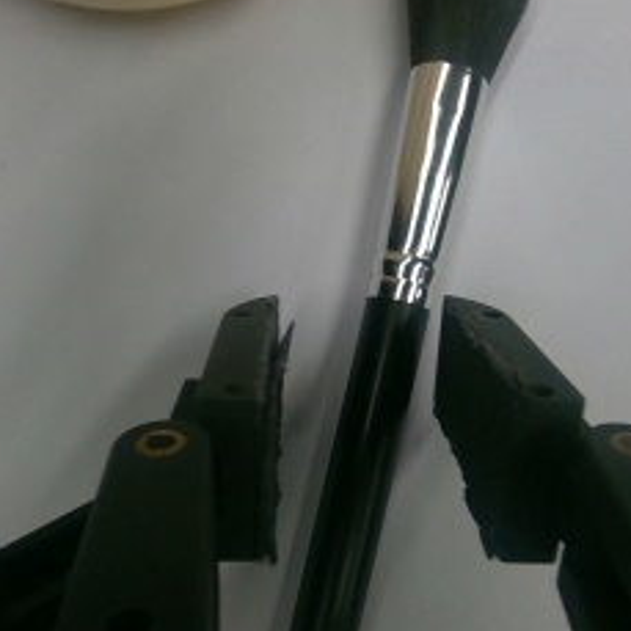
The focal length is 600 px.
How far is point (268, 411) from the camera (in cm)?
8.1
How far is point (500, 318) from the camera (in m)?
0.090
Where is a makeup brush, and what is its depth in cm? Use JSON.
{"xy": [464, 9], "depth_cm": 9.8}
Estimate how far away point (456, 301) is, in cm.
9.5
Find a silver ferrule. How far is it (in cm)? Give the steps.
Pixel: (447, 84)
Endpoints: (407, 302), (450, 63)
Span in pixels = sqrt((450 - 407)^2 + (302 - 63)^2) = 243 px
Actual span ≈ 4.0 cm
Depth = focal length * actual span / span in pixels = 600 * 4.0 / 243 = 9.9 cm
